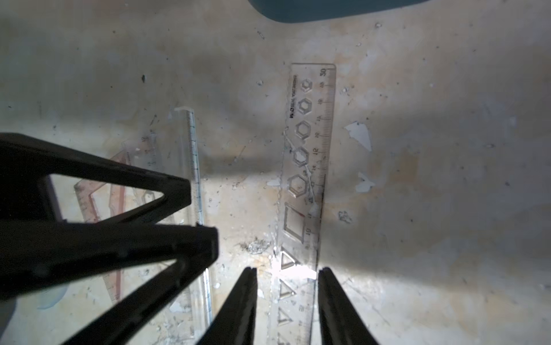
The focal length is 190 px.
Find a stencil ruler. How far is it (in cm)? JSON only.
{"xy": [310, 101], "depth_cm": 13.0}
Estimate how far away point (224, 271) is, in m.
0.148
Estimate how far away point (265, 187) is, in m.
0.139
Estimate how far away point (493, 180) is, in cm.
10.7
